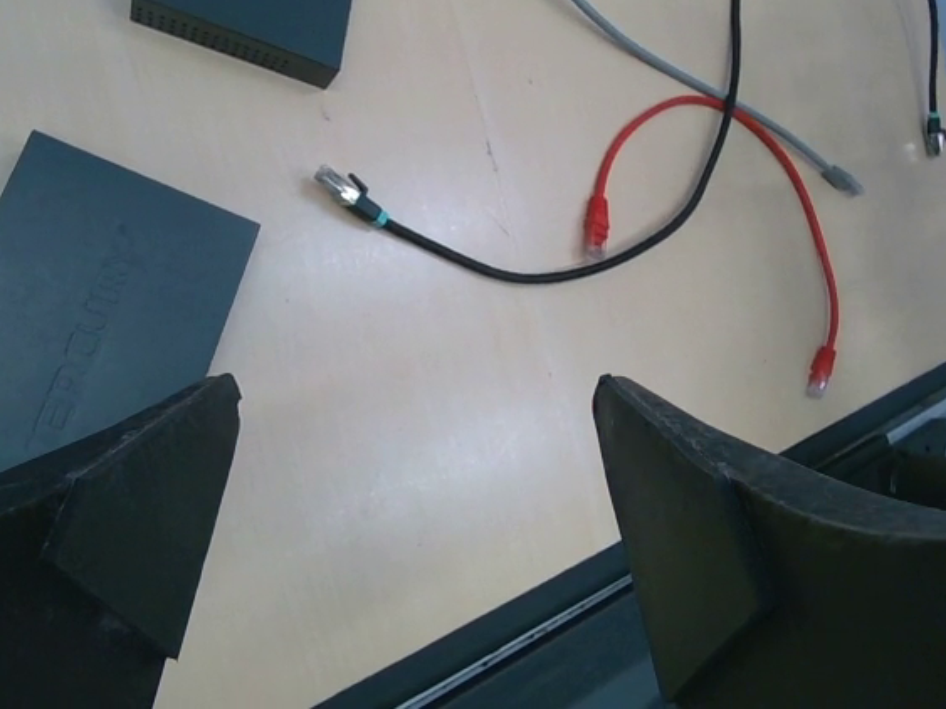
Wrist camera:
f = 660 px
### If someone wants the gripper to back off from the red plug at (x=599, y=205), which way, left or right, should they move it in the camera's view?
Left

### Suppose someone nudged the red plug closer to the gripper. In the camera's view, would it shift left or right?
Left

